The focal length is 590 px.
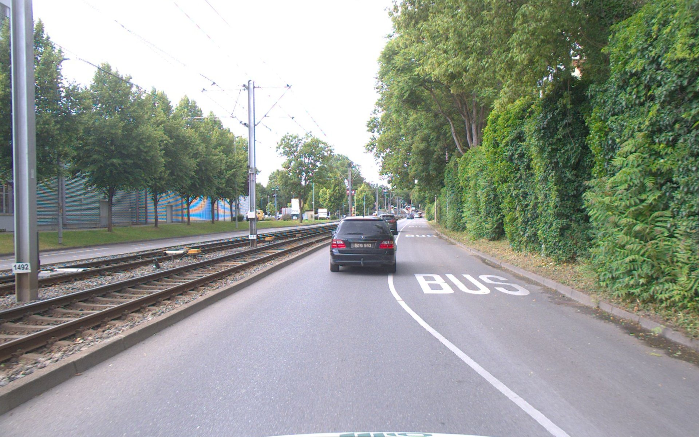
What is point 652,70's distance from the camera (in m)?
7.96

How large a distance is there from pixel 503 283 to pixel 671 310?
5.52 meters

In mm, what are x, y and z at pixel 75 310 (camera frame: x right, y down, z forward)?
(-4481, 1461, 9402)

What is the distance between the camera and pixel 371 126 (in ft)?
224

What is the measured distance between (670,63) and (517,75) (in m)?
7.30

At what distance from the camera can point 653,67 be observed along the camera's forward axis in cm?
824

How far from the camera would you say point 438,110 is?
42.6 meters

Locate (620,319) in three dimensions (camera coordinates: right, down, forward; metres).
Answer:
(3.96, 1.50, 8.79)

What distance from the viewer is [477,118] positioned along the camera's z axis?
38498mm

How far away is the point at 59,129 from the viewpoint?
3497cm

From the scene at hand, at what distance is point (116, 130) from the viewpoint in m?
43.4

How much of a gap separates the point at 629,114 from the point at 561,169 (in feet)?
19.5

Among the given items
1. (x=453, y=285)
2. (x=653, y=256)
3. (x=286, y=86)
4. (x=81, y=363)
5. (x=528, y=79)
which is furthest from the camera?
(x=286, y=86)

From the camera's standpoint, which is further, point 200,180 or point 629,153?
point 200,180

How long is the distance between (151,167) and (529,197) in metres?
35.8

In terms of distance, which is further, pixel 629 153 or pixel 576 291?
pixel 576 291

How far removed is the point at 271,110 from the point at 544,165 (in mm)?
15641

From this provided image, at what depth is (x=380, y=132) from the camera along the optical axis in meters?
68.9

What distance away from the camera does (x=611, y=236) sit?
30.5 ft

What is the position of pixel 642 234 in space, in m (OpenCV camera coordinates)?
(4.34, 0.28, 8.88)

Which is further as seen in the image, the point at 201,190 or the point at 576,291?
the point at 201,190

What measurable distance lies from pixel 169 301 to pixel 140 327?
118 inches

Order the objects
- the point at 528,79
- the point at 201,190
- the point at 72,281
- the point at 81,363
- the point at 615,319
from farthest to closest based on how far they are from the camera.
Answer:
the point at 201,190 → the point at 528,79 → the point at 72,281 → the point at 615,319 → the point at 81,363
